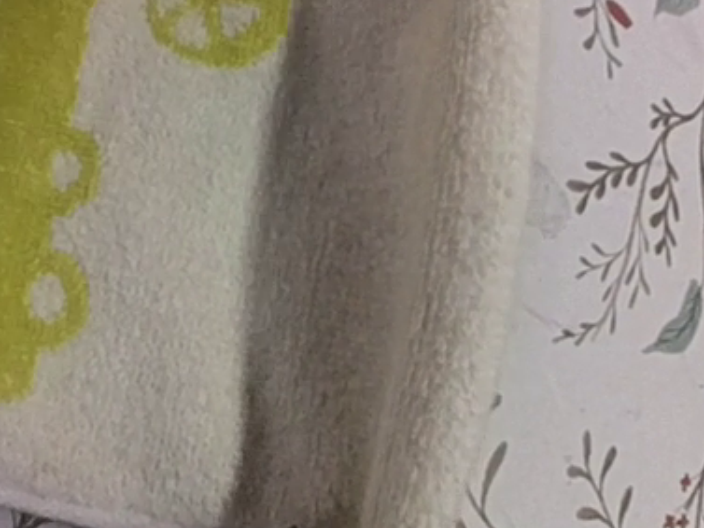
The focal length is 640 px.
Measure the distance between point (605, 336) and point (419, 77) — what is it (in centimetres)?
7.8

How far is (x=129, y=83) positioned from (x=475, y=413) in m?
0.080

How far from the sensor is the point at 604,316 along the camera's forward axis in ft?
0.463

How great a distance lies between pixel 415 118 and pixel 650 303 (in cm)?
8.5

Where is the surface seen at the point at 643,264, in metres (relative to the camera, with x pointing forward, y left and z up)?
(0.148, -0.073, 0.000)

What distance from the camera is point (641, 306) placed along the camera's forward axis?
0.145 m

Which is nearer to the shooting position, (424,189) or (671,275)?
(424,189)

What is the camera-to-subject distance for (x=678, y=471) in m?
0.140

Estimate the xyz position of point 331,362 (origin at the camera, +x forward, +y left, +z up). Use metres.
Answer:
(0.105, 0.003, -0.016)

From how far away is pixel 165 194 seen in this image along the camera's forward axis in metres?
0.104

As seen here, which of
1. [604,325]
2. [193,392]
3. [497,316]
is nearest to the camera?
[497,316]

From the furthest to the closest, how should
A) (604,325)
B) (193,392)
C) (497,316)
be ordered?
(604,325)
(193,392)
(497,316)

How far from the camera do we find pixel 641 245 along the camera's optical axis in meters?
0.149

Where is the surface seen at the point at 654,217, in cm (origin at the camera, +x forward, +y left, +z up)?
(15.2, -7.8, 1.2)

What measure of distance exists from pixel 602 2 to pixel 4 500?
0.187 meters

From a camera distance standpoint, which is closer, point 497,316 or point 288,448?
point 497,316

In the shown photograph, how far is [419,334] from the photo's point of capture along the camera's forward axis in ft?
0.262

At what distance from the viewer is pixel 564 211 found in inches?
5.64

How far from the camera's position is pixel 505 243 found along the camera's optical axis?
80mm

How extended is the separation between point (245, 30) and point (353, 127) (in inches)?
1.11

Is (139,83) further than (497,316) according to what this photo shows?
Yes

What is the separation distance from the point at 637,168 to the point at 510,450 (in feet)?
0.265

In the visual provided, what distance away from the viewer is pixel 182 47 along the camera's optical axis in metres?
0.109
